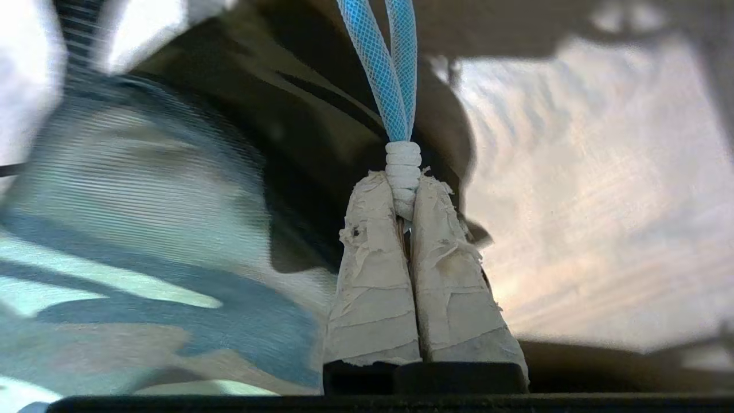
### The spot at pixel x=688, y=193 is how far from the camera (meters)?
Approximately 0.313 m

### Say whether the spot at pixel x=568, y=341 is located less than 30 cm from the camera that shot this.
No

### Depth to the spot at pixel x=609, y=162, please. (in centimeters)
Approximately 29.7 cm

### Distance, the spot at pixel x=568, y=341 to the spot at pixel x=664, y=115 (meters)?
Approximately 0.318 m

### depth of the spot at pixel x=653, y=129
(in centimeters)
Approximately 27.7 cm

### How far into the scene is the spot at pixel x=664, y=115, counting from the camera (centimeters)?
Approximately 26.9 cm

